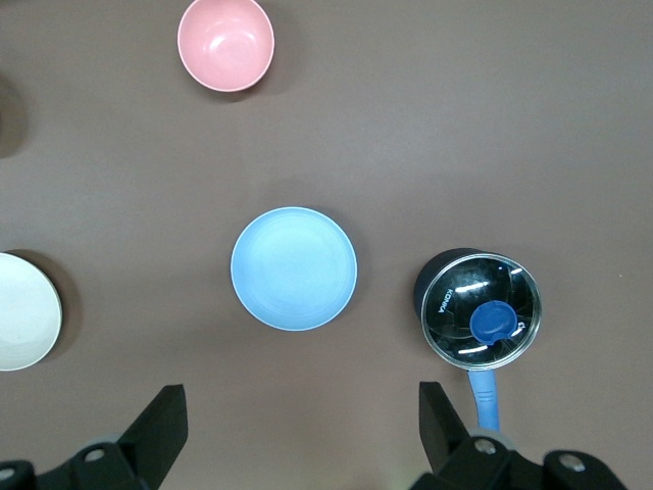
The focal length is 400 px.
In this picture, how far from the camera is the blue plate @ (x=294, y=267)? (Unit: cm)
64.0 cm.
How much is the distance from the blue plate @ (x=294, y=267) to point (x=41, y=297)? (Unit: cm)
40.5 cm.
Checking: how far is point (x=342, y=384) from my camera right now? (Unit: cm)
66.6 cm.
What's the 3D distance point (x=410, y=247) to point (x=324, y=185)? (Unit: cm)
16.9 cm.
